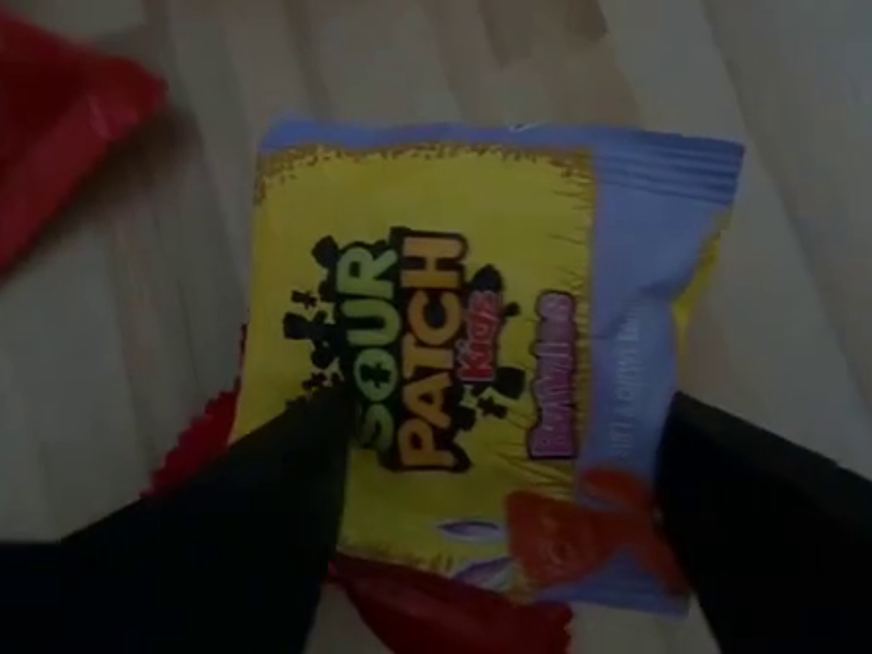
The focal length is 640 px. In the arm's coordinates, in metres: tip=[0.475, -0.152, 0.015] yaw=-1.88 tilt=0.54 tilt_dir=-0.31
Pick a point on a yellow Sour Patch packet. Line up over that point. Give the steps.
Yellow Sour Patch packet: pixel (438, 340)
Going straight down, the gripper lands at: (505, 412)
Offset right in the picture ≈ -0.011 m
Offset up in the picture ≈ 0.010 m
Picture right, in the arm's axes = (cos(yaw), sin(yaw)) = (cos(-1.88), sin(-1.88)) = (-0.304, -0.953)
Picture up, in the arm's axes = (-sin(yaw), cos(yaw)) = (0.953, -0.304)
Move = offset right × picture right + offset up × picture up = -0.011 × (-0.304, -0.953) + 0.010 × (0.953, -0.304) = (0.013, 0.007) m
Goal = tip + move = (0.475, -0.152) + (0.013, 0.007) = (0.488, -0.145) m
Length of the move = √(0.013² + 0.007²) = 0.015 m
Lined up already (within 0.02 m)? 0.015 < 0.02, so yes
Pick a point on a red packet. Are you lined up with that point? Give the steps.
Red packet: pixel (458, 605)
Going straight down, the gripper lands at: (505, 412)
Offset right in the picture ≈ -0.008 m
Offset up in the picture ≈ -0.030 m
Picture right, in the arm's axes = (cos(yaw), sin(yaw)) = (cos(-1.88), sin(-1.88)) = (-0.304, -0.953)
Picture up, in the arm's axes = (-sin(yaw), cos(yaw)) = (0.953, -0.304)
Move = offset right × picture right + offset up × picture up = -0.008 × (-0.304, -0.953) + (-0.030) × (0.953, -0.304) = (-0.026, 0.017) m
Goal = tip + move = (0.475, -0.152) + (-0.026, 0.017) = (0.449, -0.135) m
Length of the move = √((-0.026)² + 0.017²) = 0.031 m
Lined up (within 0.02 m)? 0.031 ≥ 0.02, so no
